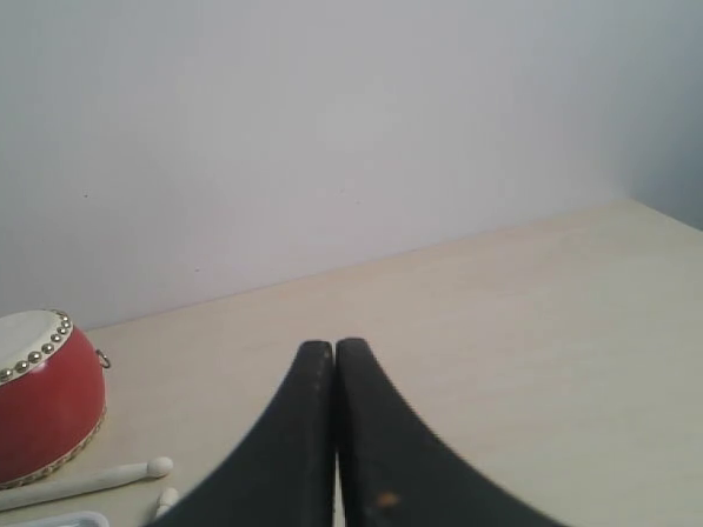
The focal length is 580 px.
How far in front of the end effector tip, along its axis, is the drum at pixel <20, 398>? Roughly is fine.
Roughly 27cm.
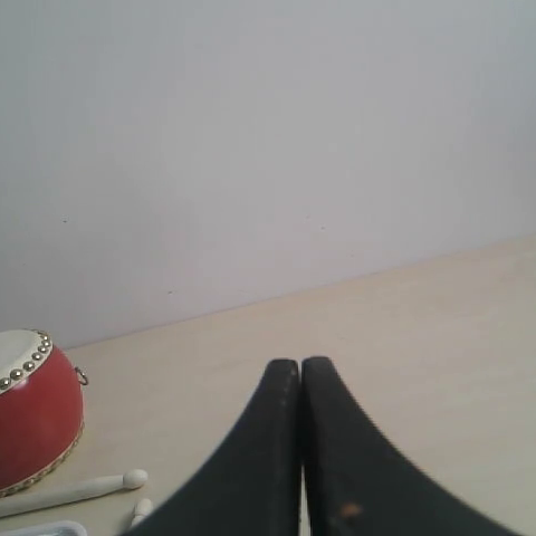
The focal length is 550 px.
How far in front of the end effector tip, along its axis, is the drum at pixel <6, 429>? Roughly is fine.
Roughly 27cm.
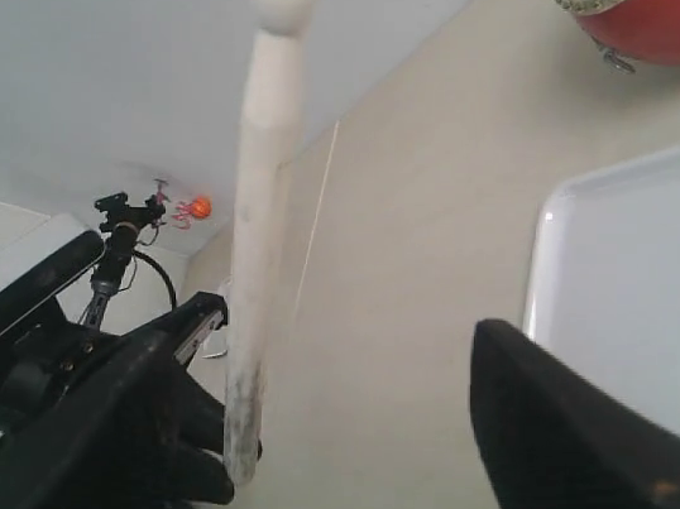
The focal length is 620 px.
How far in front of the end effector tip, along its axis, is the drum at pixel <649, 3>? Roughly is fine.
Roughly 25cm.
